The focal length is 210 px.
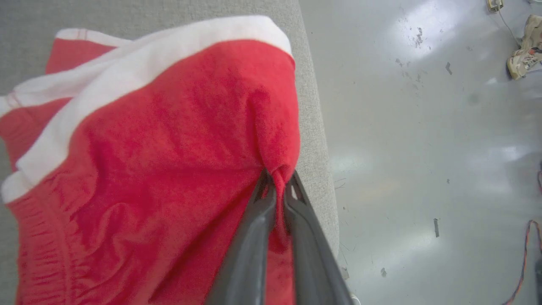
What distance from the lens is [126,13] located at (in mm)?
134

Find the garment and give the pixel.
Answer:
[169, 161]

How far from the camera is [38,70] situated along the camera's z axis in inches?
4.39

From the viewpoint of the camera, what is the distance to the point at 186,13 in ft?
0.50

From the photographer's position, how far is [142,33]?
0.14m

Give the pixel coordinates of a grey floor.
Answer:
(423, 148)

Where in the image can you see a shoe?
(525, 59)

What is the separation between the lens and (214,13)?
6.38 inches

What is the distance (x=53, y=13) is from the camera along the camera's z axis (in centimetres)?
11.7
